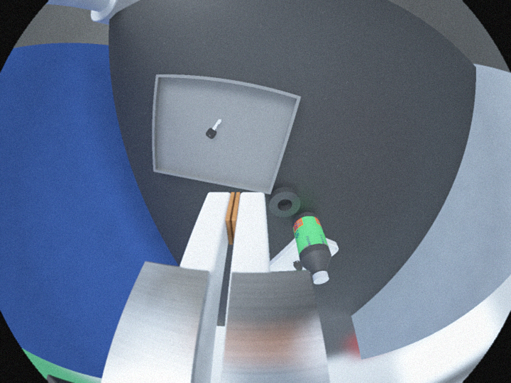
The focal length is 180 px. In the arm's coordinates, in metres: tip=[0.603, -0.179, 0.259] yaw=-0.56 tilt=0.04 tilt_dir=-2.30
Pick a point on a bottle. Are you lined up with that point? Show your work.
Bottle: at (311, 246)
Going straight down, the gripper lands at: (250, 122)
Error right in the picture ≈ 0.120 m
Error up in the picture ≈ -0.209 m
Picture right, in the arm's axes = (cos(yaw), sin(yaw)) = (cos(-0.56), sin(-0.56)) = (0.847, -0.531)
Picture up, in the arm's axes = (-sin(yaw), cos(yaw)) = (0.531, 0.847)
Move = error right × picture right + error up × picture up = 0.120 × (0.847, -0.531) + (-0.209) × (0.531, 0.847) = (-0.009, -0.241) m
Target = tip + move = (0.603, -0.179) + (-0.009, -0.241) = (0.594, -0.420) m
Distance to move = √((-0.009)² + (-0.241)²) = 0.241 m
Lined up (within 0.02 m)? 0.241 ≥ 0.02, so no
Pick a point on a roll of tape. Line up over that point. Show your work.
Roll of tape: at (285, 208)
Going straight down, the gripper lands at: (250, 122)
Error right in the picture ≈ 0.076 m
Error up in the picture ≈ -0.186 m
Picture right, in the arm's axes = (cos(yaw), sin(yaw)) = (cos(-0.56), sin(-0.56)) = (0.847, -0.531)
Picture up, in the arm's axes = (-sin(yaw), cos(yaw)) = (0.531, 0.847)
Move = error right × picture right + error up × picture up = 0.076 × (0.847, -0.531) + (-0.186) × (0.531, 0.847) = (-0.034, -0.198) m
Target = tip + move = (0.603, -0.179) + (-0.034, -0.198) = (0.569, -0.377) m
Distance to move = √((-0.034)² + (-0.198)²) = 0.201 m
Lined up before moving (within 0.02 m)? 0.201 ≥ 0.02, so no
